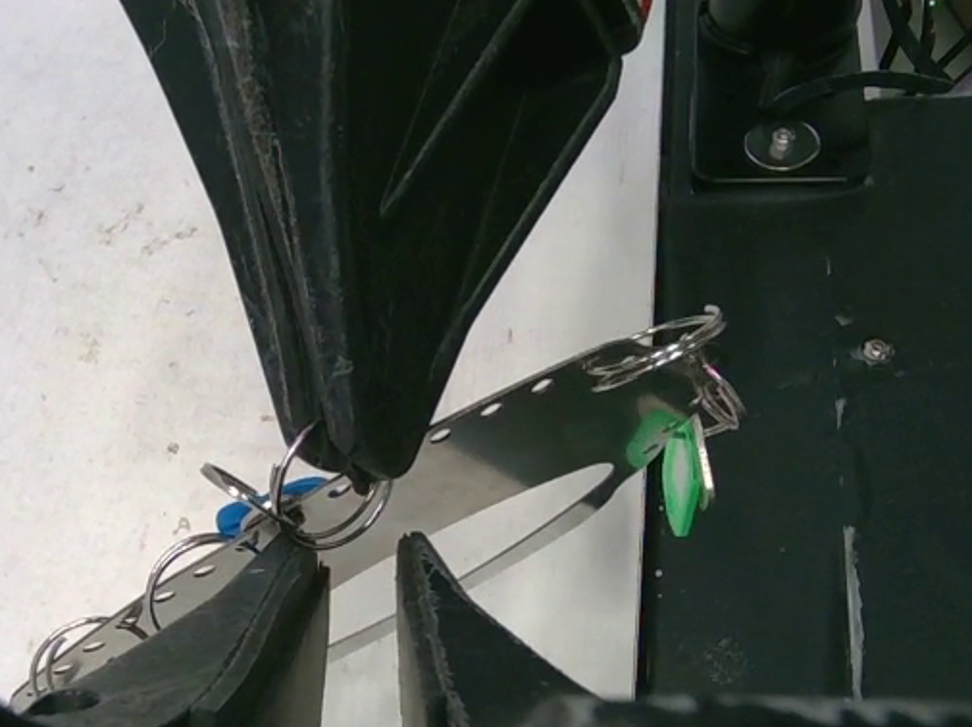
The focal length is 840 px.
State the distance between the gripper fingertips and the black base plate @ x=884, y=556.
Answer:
21.4 centimeters.
